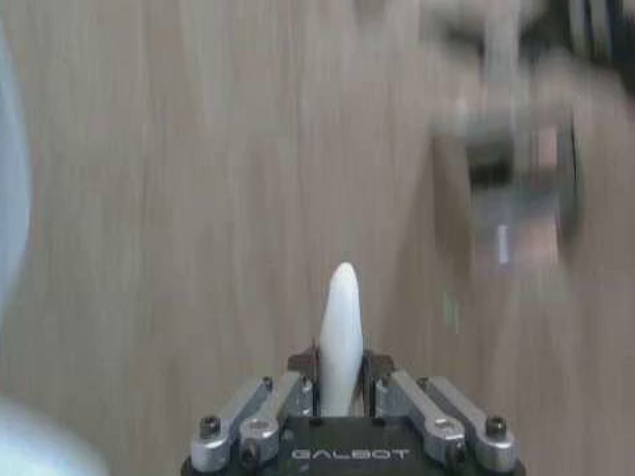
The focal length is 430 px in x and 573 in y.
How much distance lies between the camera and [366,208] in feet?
1.748

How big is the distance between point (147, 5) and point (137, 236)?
0.652 ft

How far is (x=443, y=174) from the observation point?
534mm

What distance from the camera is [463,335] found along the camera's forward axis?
0.578 m

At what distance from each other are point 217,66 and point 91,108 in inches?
5.87

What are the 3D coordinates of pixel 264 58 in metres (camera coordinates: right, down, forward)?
(-0.062, -0.156, 0.494)

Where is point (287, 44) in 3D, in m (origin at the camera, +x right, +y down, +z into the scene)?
(-0.036, -0.168, 0.494)

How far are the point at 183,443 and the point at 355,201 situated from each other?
314 millimetres

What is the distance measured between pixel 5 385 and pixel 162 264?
230mm

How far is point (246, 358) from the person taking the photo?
546mm

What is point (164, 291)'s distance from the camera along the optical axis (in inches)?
20.52

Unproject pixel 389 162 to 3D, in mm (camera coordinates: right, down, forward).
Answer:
(88, -70, 525)

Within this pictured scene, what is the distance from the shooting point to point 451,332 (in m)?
0.579

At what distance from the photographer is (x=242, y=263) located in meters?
0.527

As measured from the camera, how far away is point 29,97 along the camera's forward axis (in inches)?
19.30

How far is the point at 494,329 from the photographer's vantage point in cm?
57.8

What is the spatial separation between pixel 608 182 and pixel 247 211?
460 mm

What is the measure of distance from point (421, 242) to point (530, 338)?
185 millimetres
